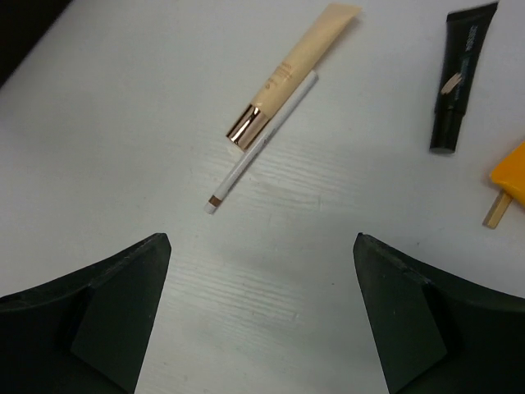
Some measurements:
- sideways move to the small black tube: 13 centimetres to the right
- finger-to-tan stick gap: 17 centimetres
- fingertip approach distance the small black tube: 13 centimetres
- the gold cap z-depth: 22 centimetres
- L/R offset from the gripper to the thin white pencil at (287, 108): 2 centimetres to the right
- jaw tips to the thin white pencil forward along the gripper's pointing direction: 11 centimetres
